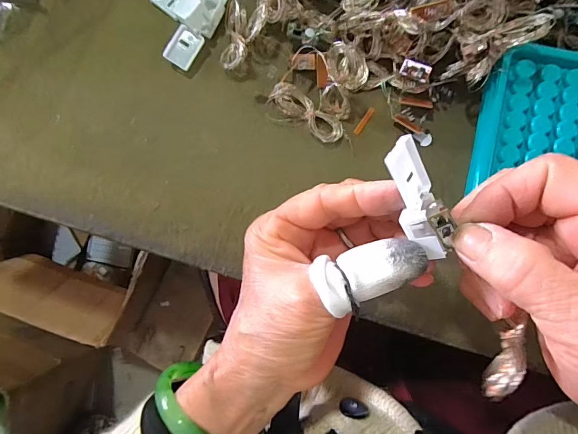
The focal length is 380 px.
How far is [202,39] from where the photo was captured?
27.7 centimetres

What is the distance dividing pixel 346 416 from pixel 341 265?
14.7cm

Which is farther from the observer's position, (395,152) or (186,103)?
(186,103)

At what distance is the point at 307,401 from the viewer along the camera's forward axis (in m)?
0.305

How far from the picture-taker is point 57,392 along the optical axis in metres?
0.802

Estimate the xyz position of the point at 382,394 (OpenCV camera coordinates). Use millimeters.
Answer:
(69, 131, 279)

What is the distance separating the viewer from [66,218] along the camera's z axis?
27.4 cm

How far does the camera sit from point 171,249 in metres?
0.267

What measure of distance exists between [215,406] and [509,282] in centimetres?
15.6

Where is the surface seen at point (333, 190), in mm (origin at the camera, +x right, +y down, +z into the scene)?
(21, -13, 183)

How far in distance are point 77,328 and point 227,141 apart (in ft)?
1.897

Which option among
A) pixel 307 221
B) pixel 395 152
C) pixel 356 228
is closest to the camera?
pixel 395 152

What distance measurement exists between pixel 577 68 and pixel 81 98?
0.340m

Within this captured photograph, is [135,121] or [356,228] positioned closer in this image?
[356,228]

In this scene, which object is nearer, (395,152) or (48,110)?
(395,152)

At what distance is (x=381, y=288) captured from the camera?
0.558 ft

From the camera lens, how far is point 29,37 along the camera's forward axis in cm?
28.9

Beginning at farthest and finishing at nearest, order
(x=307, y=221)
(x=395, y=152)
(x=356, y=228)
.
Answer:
(x=356, y=228) → (x=307, y=221) → (x=395, y=152)

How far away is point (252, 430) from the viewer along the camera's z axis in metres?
0.214

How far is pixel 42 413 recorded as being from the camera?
2.516 feet

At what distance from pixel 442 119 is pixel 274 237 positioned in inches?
6.34

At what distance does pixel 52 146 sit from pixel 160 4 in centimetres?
13.2

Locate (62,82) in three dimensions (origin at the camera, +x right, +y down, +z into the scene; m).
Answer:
(-0.169, -0.101, 0.287)
